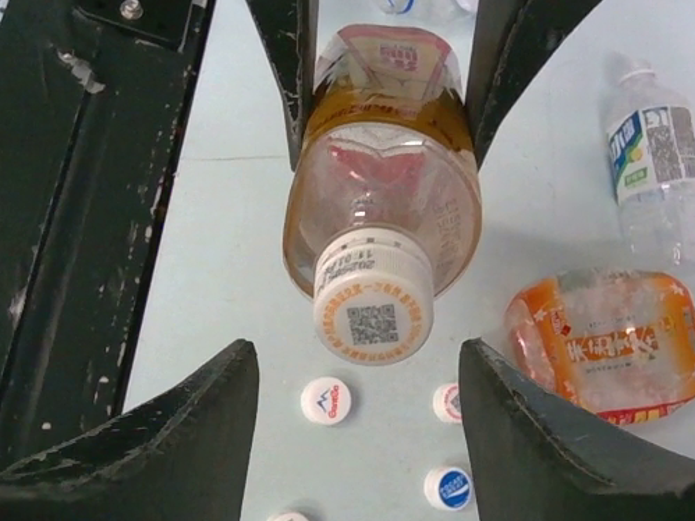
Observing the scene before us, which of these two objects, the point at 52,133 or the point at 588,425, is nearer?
the point at 588,425

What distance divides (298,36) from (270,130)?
0.857ft

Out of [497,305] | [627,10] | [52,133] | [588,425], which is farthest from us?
[627,10]

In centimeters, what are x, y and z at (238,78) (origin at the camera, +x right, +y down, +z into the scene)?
(-7.8, -13.1, 43.7)

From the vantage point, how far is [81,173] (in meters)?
0.379

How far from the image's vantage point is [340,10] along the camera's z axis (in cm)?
48.5

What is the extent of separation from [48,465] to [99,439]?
12 millimetres

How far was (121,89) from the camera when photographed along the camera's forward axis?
401mm

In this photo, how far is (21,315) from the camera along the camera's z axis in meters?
0.344

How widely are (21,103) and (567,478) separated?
400 mm

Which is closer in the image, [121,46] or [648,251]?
[121,46]

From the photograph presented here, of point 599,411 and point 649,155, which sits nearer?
point 599,411

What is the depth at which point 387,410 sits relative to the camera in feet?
1.364

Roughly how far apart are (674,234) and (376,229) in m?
0.435

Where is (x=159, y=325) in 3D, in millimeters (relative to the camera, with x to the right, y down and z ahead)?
(-117, 41, 375)

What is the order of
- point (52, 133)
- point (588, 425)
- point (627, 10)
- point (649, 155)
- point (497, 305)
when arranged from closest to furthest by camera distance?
point (588, 425) < point (52, 133) < point (497, 305) < point (649, 155) < point (627, 10)

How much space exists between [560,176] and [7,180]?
0.427 meters

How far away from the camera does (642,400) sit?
0.435 metres

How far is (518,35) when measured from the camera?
171 mm

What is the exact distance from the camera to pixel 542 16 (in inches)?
6.44

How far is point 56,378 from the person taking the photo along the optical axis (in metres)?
0.345

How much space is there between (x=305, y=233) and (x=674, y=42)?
2.075 ft

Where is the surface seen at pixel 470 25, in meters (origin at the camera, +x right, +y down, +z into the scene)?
(0.108, -0.206, 0.531)
